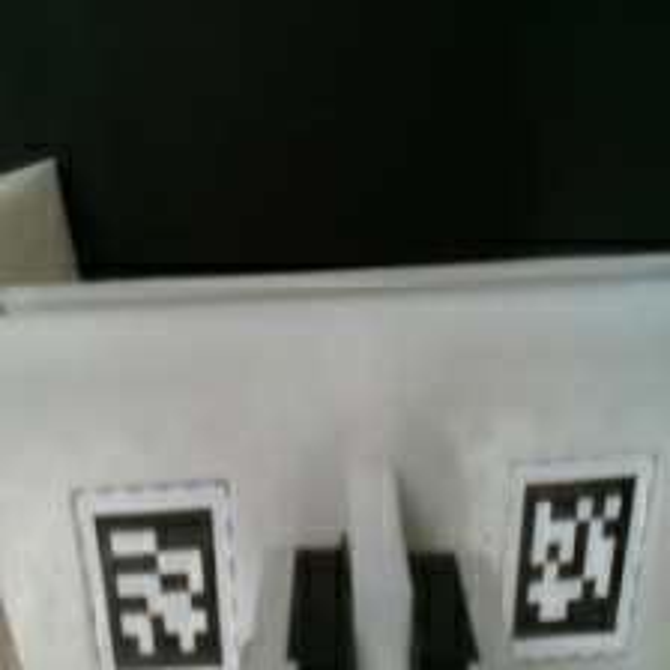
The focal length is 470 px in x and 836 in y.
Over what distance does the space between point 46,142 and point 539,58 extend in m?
0.127

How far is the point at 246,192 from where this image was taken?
125 mm

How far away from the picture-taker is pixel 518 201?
13.0 cm

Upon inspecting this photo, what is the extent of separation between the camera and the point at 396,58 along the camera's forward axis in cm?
12.1

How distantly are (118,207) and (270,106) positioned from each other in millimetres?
43

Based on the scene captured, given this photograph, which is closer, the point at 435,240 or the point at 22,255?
the point at 22,255

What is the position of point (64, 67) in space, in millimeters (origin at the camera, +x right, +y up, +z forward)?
(-68, 36, 117)

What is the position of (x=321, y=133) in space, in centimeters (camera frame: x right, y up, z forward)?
(-0.5, 2.9, 12.3)

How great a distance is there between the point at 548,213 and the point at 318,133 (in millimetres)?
65

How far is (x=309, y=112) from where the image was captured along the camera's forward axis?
0.401 feet

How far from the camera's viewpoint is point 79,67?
0.117m

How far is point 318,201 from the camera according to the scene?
0.416ft

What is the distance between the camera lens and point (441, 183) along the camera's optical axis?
0.419ft

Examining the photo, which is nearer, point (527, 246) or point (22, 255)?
point (22, 255)

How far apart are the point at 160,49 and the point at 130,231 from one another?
0.092 ft

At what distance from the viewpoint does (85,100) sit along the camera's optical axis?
4.67 inches

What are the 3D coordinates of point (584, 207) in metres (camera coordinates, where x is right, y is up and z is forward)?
(0.068, 0.019, 0.131)

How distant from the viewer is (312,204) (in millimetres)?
127
